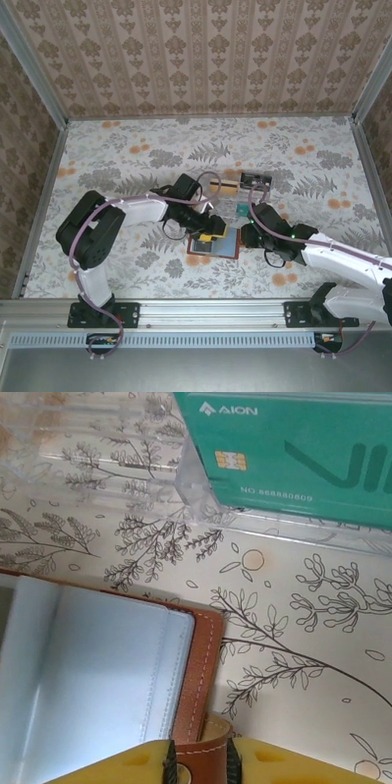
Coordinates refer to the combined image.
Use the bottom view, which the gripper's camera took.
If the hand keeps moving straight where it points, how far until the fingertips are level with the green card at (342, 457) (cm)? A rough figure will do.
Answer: Something like 5 centimetres.
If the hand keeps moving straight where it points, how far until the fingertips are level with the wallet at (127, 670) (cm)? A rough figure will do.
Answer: Something like 7 centimetres.
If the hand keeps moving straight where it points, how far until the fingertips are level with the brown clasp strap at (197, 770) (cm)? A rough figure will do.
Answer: Something like 2 centimetres.
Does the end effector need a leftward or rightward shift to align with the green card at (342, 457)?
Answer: Right!
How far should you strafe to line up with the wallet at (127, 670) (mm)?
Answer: Just about 30 millimetres to the left.
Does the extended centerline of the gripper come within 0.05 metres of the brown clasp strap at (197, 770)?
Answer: yes
